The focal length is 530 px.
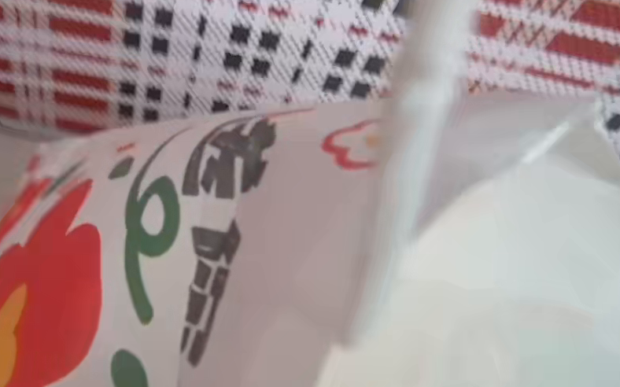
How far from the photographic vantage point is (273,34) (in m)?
0.539

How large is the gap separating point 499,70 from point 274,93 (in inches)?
8.68

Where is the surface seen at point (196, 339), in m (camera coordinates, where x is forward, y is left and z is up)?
(0.097, 0.022, -0.025)

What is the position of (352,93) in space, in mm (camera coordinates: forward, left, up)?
(603, -38, 101)

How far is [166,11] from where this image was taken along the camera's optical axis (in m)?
0.513

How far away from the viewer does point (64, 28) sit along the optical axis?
517mm

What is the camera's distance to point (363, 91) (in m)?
0.601

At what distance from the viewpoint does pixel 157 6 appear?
1.667 feet

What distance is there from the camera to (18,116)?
0.600 m

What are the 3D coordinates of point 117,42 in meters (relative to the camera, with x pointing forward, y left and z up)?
(0.534, 0.206, 0.152)

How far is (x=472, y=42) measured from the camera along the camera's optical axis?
55.6 centimetres

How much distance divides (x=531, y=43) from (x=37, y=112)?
0.536 m

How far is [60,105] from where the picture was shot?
59.5 centimetres

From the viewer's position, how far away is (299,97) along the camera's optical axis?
1.981 ft
